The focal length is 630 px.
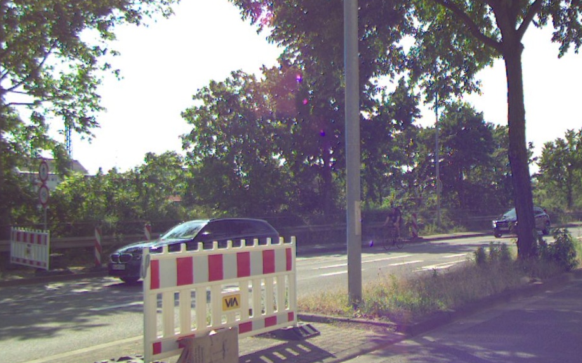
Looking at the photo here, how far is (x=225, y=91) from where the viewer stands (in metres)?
29.0

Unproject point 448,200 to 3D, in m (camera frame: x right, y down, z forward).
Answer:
(10.45, 1.21, 40.59)

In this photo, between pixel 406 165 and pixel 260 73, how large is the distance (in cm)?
1403

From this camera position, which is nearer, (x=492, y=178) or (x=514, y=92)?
(x=514, y=92)

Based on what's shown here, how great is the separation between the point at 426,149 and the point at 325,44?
99.5ft

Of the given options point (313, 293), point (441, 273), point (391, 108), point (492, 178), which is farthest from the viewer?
point (492, 178)

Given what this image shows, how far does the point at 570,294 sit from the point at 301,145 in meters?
23.3

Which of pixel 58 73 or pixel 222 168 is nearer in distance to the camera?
pixel 58 73

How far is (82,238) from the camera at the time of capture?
20.5 m

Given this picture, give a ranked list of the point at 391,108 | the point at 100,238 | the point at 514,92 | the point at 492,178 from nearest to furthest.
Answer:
the point at 514,92, the point at 100,238, the point at 391,108, the point at 492,178

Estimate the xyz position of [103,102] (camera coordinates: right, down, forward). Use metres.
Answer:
(-7.00, -2.87, 24.38)

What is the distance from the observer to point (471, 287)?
942cm

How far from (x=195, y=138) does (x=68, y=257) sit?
39.2 feet

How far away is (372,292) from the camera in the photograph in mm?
8786

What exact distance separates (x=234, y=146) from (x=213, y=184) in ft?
7.59

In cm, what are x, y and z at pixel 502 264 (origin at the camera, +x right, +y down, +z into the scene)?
(407, 153, 1170)

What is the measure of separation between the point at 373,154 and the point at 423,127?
9899 mm

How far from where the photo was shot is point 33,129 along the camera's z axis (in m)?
23.1

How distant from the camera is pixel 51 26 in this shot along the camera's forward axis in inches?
724

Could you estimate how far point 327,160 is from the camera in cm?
3187

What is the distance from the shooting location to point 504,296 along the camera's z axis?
9429mm

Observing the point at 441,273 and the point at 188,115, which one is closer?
the point at 441,273

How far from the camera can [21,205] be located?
21.0m
